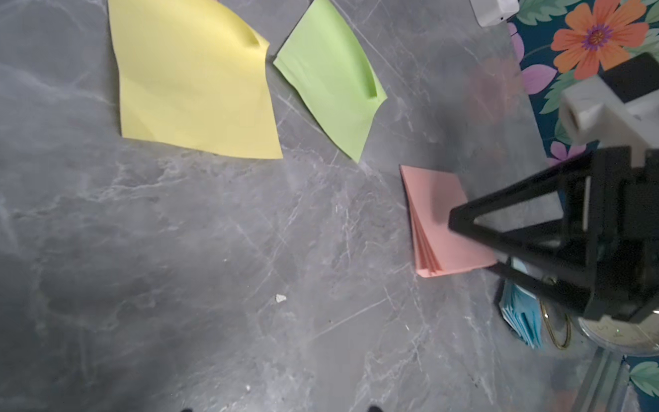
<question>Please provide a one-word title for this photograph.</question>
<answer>Stationery</answer>
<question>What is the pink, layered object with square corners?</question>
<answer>A stack of pink paper notes.</answer>
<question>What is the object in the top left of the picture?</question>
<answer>It is a yellow sheet of paper.</answer>
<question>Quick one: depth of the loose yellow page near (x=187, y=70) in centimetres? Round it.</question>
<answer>15 cm</answer>
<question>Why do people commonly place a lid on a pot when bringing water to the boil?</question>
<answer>A lid keeps heat in, so the water boils sooner.</answer>
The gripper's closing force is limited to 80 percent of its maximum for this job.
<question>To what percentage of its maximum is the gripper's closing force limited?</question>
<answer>80 percent</answer>
